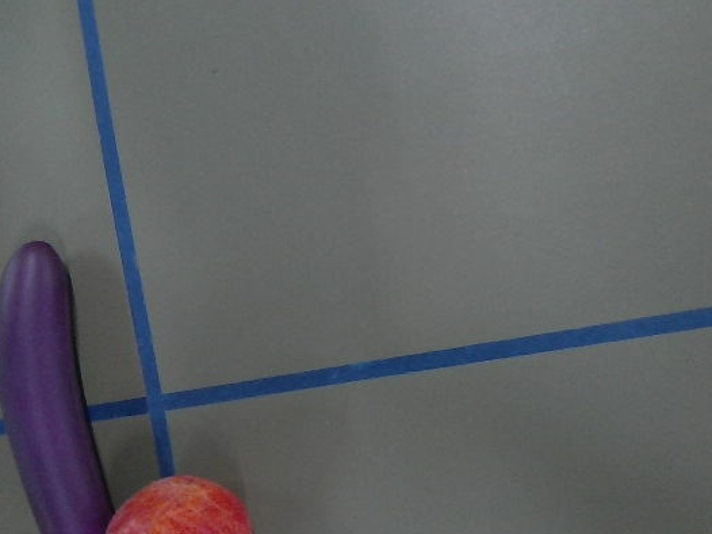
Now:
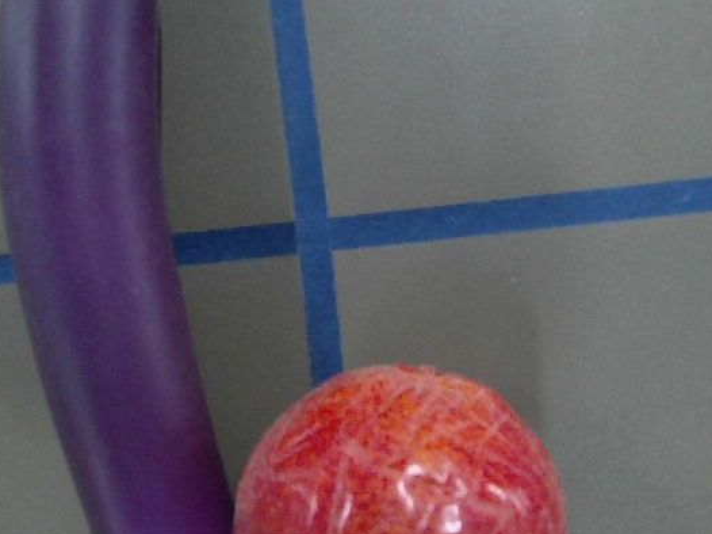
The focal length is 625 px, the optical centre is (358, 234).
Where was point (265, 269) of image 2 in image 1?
[134, 421]
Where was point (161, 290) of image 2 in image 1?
[73, 444]
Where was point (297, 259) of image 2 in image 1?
[148, 416]
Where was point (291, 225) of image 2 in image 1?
[144, 399]
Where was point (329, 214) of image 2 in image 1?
[162, 392]
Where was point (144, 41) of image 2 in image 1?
[59, 326]
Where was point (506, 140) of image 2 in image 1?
[246, 350]
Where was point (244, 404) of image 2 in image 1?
[128, 491]
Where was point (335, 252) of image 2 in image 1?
[166, 411]
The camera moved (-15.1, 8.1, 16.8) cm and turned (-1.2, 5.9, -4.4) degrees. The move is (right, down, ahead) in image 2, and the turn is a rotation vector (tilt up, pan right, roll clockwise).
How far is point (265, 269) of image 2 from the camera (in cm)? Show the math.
Match in image 1: (134, 421)
Lens distortion: small
Corrected for the turn = (134, 421) rotated by (1.2, -5.9, 4.4) degrees = (46, 394)
Parallax in x = 46 - 265 = -219 px
Pixels from centre = 46 - 358 = -312 px
Depth = (focal length * move right - pixels from centre * move ahead) / parallax = (625 * (-15.1) - (-312) * 16.8) / (-219) = (-9437.5 - (-5241.6)) / (-219) = -4195.9 / (-219) = 19.2 cm
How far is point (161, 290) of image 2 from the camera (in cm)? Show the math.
Match in image 1: (73, 444)
Lens distortion: small
Corrected for the turn = (73, 444) rotated by (1.2, -5.9, 4.4) degrees = (-23, 415)
Parallax in x = -23 - 161 = -184 px
Pixels from centre = -23 - 358 = -381 px
Depth = (focal length * move right - pixels from centre * move ahead) / parallax = (625 * (-15.1) - (-381) * 16.8) / (-184) = (-9437.5 - (-6400.8)) / (-184) = -3036.7 / (-184) = 16.5 cm
